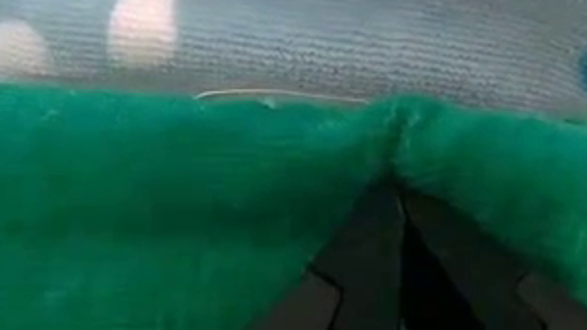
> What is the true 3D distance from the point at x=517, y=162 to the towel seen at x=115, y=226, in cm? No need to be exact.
7 cm
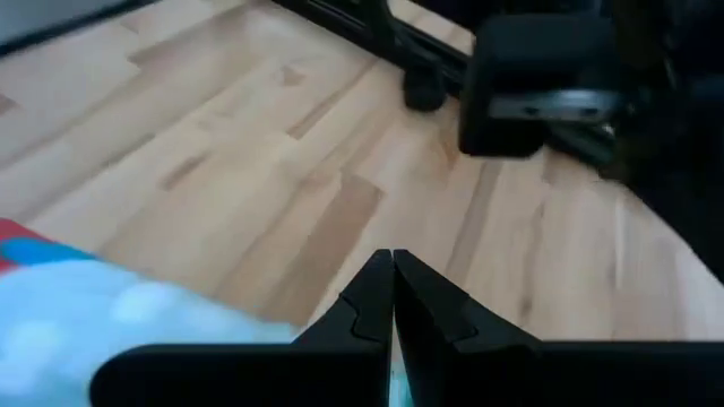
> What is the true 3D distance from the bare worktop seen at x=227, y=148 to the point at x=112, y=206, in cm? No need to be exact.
9 cm
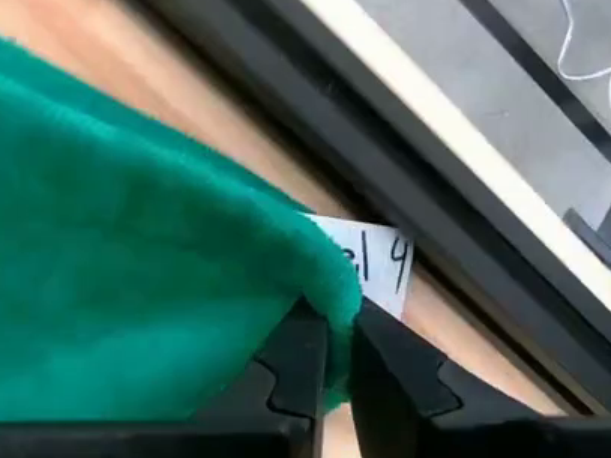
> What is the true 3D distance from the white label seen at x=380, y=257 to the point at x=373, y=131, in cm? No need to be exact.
3 cm
